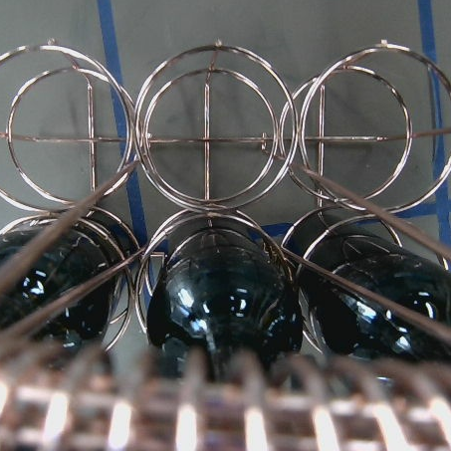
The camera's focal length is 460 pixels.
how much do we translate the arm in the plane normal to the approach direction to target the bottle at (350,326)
Right: 5.5cm, then up: 0.5cm.

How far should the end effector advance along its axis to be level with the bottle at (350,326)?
Approx. 4.4cm.

